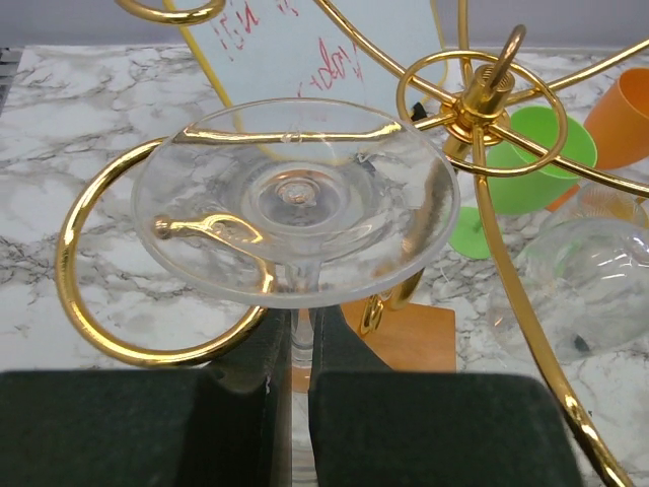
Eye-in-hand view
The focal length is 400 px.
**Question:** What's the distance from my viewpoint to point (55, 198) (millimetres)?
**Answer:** Around 457 millimetres.

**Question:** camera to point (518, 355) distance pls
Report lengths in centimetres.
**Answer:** 42.5 centimetres or so.

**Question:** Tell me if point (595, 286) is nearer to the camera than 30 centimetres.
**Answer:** Yes.

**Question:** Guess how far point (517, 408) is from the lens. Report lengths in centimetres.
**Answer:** It's 3.2 centimetres away.

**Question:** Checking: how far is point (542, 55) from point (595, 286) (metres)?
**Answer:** approx 0.656 metres

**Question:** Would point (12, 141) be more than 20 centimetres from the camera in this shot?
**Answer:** Yes.

